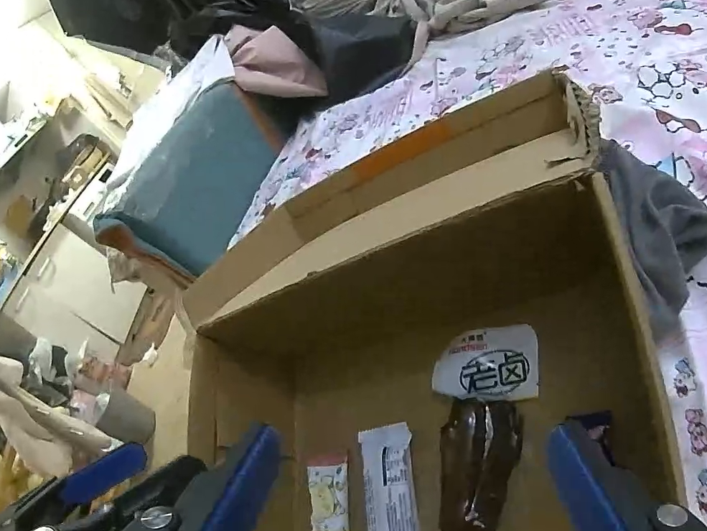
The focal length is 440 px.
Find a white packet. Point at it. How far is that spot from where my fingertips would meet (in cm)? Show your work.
Where the fingertips would meet: pixel (417, 434), depth ≈ 12.9 cm
White packet: pixel (493, 364), depth ≈ 26.8 cm
Forward = object depth - fingertip depth = 26.8 - 12.9 = 13.9 cm
Right of the fingertips ≈ 4.8 cm
Down from the fingertips ≈ -0.4 cm
Distance = √(forward² + right² + down²) = √(13.9² + 4.8² + (-0.4)²) = 14.7 cm
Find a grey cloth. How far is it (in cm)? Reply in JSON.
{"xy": [668, 224], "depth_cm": 25.2}
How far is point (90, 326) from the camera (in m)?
2.100
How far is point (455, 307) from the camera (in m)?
0.279
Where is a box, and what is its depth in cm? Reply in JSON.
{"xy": [321, 335], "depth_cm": 31.0}
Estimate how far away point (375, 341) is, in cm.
32.5
